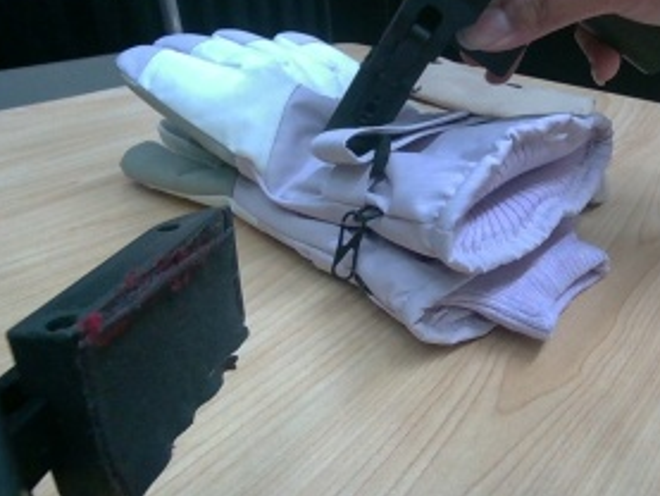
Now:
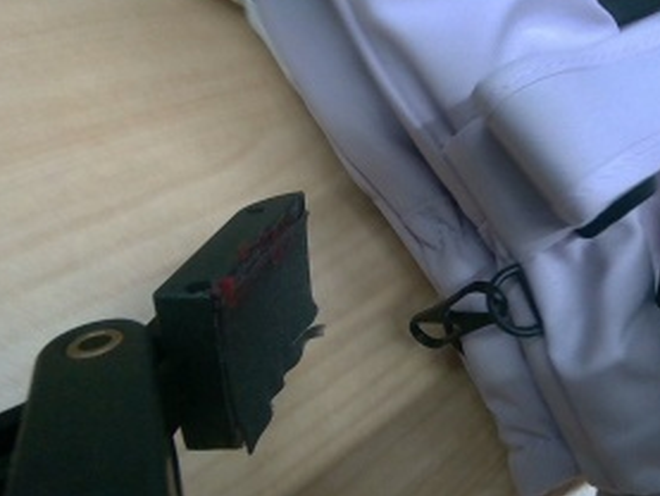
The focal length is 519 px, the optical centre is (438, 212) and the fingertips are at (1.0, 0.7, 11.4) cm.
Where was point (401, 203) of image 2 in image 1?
[321, 240]
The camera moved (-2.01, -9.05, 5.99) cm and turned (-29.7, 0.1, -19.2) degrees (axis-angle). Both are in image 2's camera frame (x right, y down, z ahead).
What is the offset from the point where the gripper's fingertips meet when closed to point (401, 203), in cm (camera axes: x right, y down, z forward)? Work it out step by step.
Match in image 1: (321, 240)
Lens distortion: small
With the camera's turn undone = (321, 240) rotated by (29.7, -0.1, 19.2) degrees = (351, -92)
Disparity in y = -92 − 203 = -295 px
Pixels from centre = -92 − 212 = -304 px
Depth = (focal length × move down − pixels from centre × move ahead) ÷ disparity = (519 × (-9.05) − (-304) × 5.99) ÷ (-295) = (-4696.95 − (-1820.96)) ÷ (-295) = -2875.99 ÷ (-295) = 9.7 cm
Right of the camera = (x − centre x) × depth ÷ focal length = (401 − 438) × 9.7 ÷ 519 = -0.7 cm
Down from the camera = (y − centre y) × depth ÷ focal length = (203 − 212) × 9.7 ÷ 519 = -0.2 cm
From the fingertips = (right, down, depth) − fingertips = (-0.7, -0.2, 9.7) − (1.0, 0.7, 11.4) = (-1.7, -0.9, -1.7) cm
If I closed now, would that point be between the fingertips? maybe
